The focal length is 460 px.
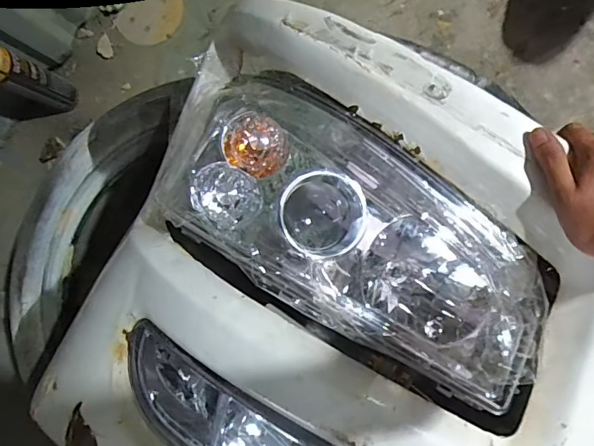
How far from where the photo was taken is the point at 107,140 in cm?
67.9

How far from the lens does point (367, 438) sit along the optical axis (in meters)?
0.421

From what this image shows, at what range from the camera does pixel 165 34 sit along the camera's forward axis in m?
0.921

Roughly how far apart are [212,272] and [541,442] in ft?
1.115

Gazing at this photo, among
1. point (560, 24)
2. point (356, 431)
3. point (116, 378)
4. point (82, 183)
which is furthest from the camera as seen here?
point (560, 24)

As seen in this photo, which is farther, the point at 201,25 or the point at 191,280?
the point at 201,25

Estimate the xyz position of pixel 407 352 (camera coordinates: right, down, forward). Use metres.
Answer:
(0.101, 0.120, 0.434)

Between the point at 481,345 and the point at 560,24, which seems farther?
the point at 560,24

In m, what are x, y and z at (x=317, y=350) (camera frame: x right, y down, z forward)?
(0.018, 0.119, 0.430)

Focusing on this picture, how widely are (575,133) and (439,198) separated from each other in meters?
0.129

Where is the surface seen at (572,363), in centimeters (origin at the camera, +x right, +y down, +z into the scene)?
(24.9, 12.7, 43.5)

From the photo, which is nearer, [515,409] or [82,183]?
[515,409]

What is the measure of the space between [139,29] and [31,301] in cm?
57.5

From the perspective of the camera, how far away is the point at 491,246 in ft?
1.466

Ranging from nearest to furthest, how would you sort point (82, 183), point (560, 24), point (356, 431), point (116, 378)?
point (356, 431) < point (116, 378) < point (82, 183) < point (560, 24)

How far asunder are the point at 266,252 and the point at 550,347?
0.914 feet

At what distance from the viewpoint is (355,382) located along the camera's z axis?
424 millimetres

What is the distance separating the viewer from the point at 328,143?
17.67 inches

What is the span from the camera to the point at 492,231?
1.469 ft

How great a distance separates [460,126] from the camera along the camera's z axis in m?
0.435

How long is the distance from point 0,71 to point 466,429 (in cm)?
83.4

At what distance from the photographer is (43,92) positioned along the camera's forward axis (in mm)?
814

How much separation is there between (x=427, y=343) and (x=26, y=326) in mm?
616
